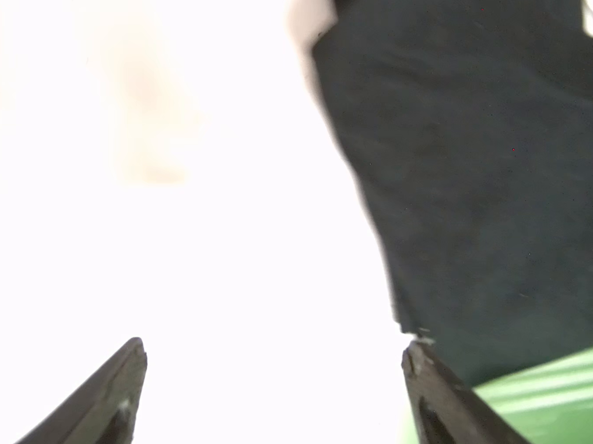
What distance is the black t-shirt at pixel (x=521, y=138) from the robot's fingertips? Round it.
Something like 16 cm.
